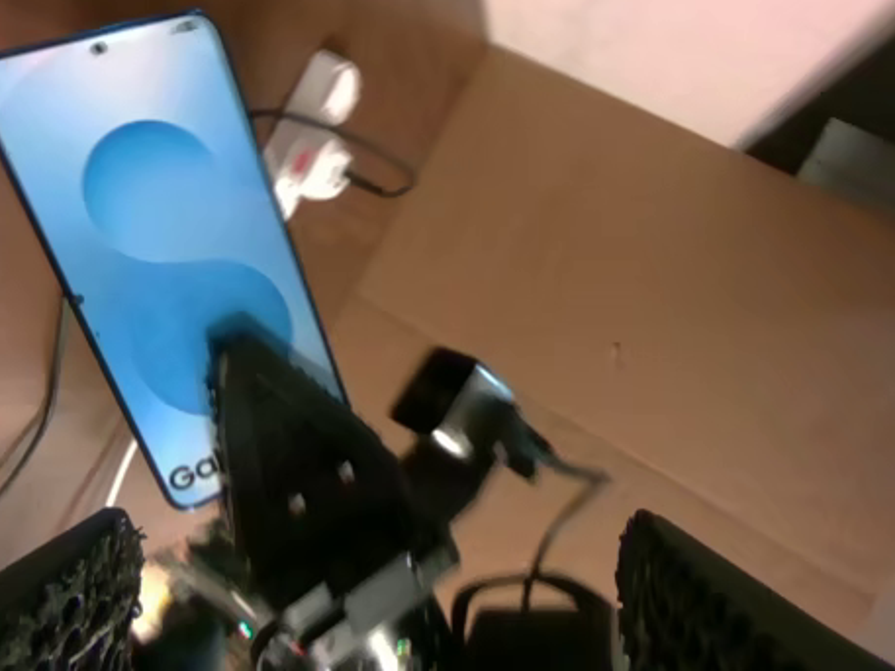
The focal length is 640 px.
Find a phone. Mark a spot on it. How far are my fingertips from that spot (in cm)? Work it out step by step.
Where the fingertips would meet: at (380, 544), depth ≈ 9.5 cm
Phone: at (110, 104), depth ≈ 19.3 cm
Forward = object depth − fingertip depth = 19.3 − 9.5 = 9.8 cm
Right of the fingertips ≈ -8.3 cm
Down from the fingertips ≈ -10.0 cm
Total distance = √(forward² + right² + down²) = √(9.8² + (-8.3)² + (-10.0)²) = 16.3 cm
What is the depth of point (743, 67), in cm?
62.4
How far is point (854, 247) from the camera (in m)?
0.77
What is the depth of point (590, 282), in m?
0.85
